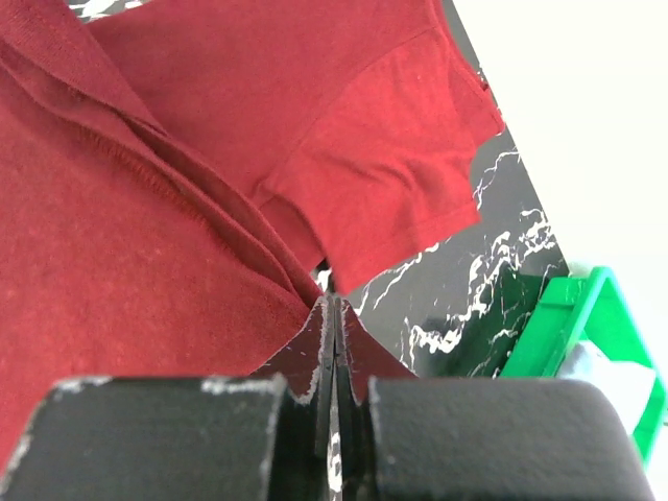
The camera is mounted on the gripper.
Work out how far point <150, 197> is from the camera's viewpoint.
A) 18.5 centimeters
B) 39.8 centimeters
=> A) 18.5 centimeters
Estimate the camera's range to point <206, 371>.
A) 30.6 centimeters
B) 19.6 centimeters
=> B) 19.6 centimeters
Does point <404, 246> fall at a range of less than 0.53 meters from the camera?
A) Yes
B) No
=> A) Yes
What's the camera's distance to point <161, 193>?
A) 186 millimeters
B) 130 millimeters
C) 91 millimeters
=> A) 186 millimeters
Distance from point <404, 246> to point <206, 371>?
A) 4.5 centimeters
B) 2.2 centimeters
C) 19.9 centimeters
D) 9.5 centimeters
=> C) 19.9 centimeters
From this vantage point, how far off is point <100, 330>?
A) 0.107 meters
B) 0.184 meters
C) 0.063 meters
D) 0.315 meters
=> B) 0.184 meters
